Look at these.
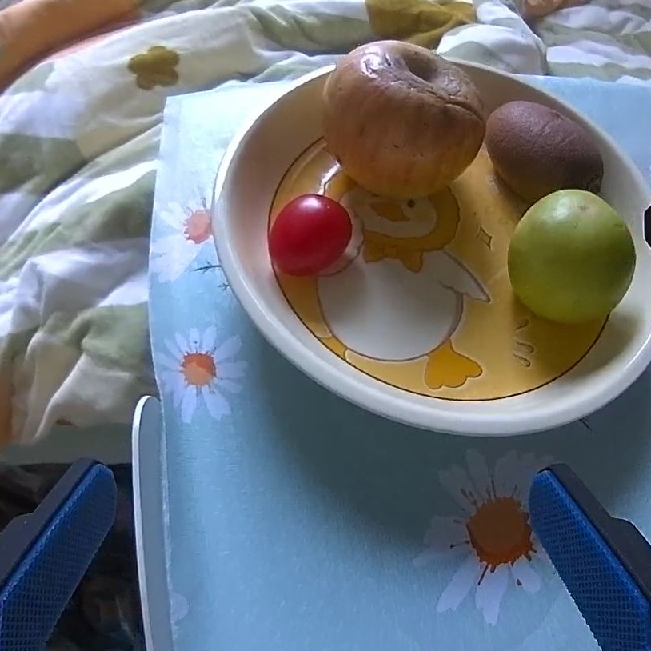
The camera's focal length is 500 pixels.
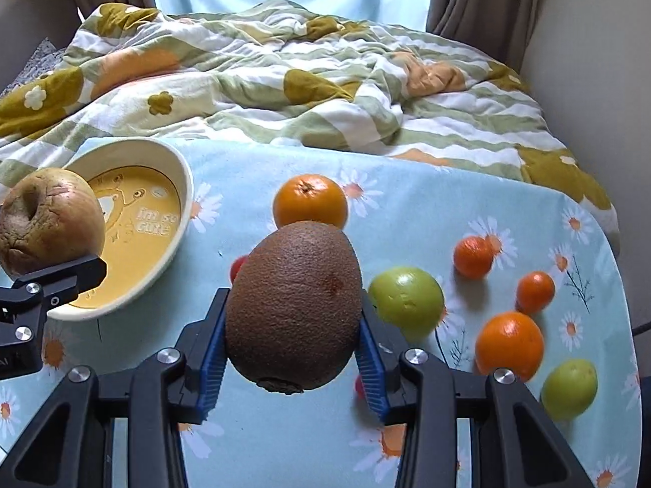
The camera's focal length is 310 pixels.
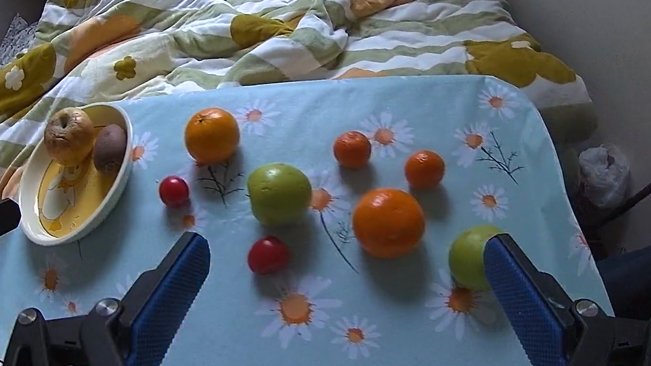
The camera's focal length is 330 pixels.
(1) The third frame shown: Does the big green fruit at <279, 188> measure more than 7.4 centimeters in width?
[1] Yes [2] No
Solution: 2
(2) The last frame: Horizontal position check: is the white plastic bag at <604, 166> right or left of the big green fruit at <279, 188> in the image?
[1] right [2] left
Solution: 1
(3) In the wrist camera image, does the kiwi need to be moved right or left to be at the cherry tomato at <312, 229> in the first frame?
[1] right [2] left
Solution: 2
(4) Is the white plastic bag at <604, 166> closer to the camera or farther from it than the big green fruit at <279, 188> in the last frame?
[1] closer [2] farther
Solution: 2
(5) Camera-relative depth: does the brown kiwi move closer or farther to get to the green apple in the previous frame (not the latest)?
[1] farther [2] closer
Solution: 1
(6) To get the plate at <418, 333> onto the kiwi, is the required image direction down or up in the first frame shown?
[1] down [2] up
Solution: 2
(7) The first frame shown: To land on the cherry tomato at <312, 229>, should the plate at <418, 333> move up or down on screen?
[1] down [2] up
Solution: 2
